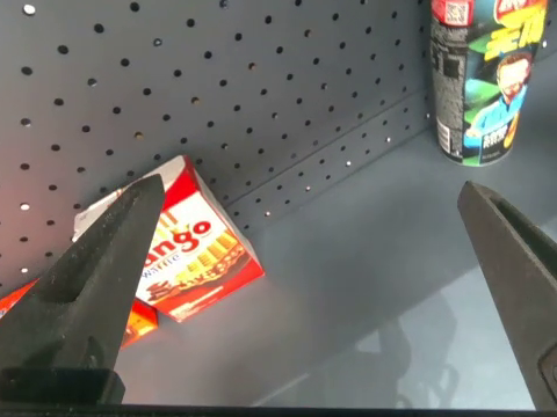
Query: What's the range from the camera to the point at (38, 227)?
Result: 0.302 metres
Query: Can you tell me which is farther away, the point at (29, 345) or the point at (203, 235)?
Result: the point at (203, 235)
Query: Camera-to-point at (91, 202) range?
Result: 0.308 metres
Query: From the camera's point of view, is the point at (114, 313) or the point at (447, 104) farther away?
Result: the point at (447, 104)
Query: Please report the distance between the lens and the point at (357, 176).
Result: 0.418 metres
Query: If you stretched a string from the point at (203, 235) straight to the point at (114, 313), how long would it be?
Result: 0.216 metres
Query: If I drew a straight line from the point at (357, 176) to the point at (38, 227), how long would it be?
Result: 0.305 metres
